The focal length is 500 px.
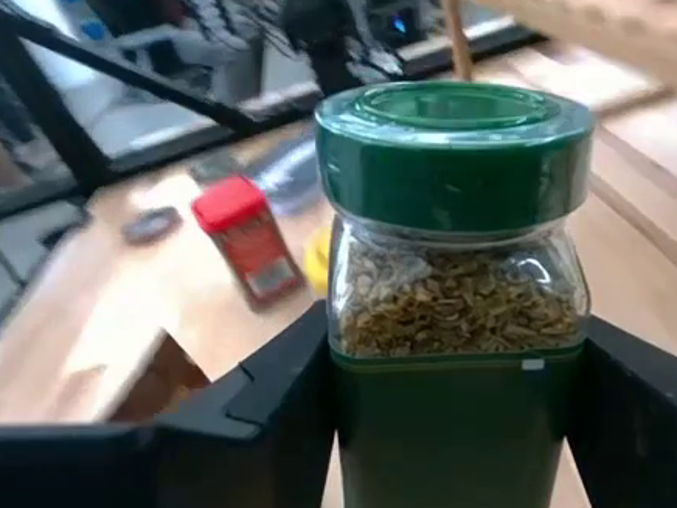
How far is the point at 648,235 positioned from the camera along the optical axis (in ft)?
1.002

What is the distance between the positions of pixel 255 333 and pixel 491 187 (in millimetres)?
320

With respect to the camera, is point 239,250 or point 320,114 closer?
point 320,114

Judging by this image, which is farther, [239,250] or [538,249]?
[239,250]

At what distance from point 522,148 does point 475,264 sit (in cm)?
1.8

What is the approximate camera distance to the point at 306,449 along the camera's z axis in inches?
2.99

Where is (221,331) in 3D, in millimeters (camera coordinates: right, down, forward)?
(-84, 57, 381)

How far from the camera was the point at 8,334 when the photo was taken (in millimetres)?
485

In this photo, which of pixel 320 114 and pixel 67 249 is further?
pixel 67 249

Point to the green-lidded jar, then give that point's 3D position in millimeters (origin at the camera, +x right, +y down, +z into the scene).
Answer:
(452, 277), at (16, 3, 70)

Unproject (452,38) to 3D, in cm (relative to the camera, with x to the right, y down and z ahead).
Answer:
(9.5, -18.0, 40.6)

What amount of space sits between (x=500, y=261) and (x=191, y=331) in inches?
13.97

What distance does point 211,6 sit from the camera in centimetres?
209.0

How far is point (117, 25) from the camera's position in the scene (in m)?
2.351

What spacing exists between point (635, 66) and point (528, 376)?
0.139 meters

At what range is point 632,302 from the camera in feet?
0.881

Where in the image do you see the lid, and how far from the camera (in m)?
(452,129), 0.066 m

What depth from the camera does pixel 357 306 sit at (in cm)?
7.6

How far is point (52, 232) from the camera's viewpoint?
658mm
